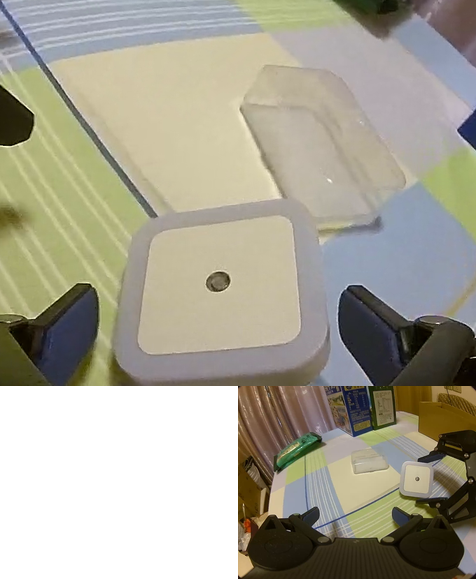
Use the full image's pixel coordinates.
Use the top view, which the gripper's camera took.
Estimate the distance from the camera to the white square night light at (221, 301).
13.0 cm from the camera.
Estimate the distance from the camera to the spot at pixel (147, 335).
12.7 cm from the camera.
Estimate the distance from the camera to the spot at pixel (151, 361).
12.1 cm from the camera.
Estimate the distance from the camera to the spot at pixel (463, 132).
37.2 cm from the camera.
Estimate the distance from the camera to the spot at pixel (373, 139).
30.4 cm from the camera.
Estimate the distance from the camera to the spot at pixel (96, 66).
23.6 cm from the camera.
